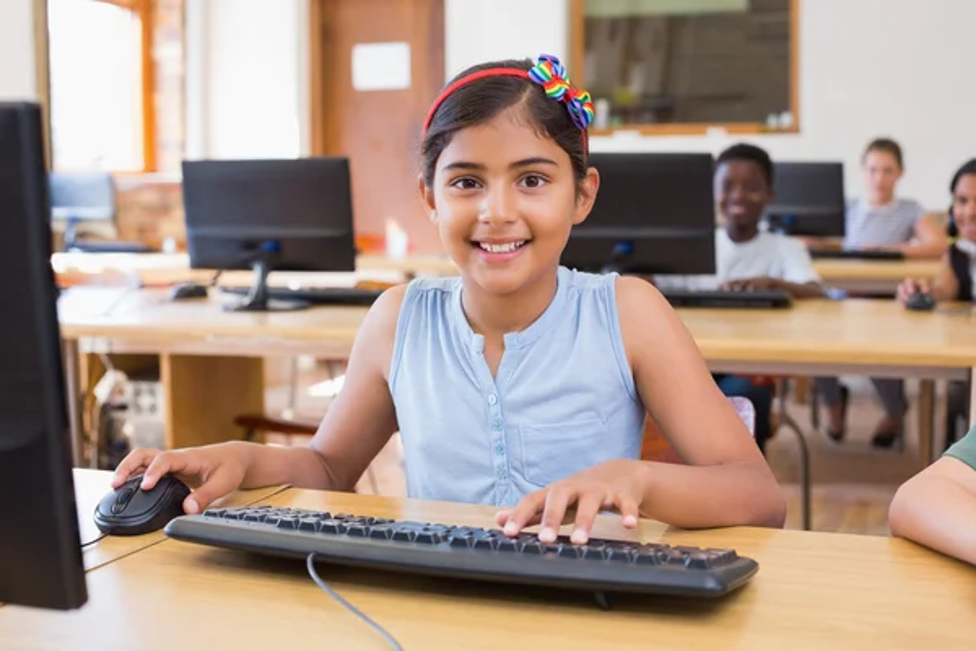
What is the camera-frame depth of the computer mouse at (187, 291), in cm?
318.8
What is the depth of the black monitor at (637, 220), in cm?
270.9
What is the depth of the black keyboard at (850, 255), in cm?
457.0
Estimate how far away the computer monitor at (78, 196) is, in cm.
568.8
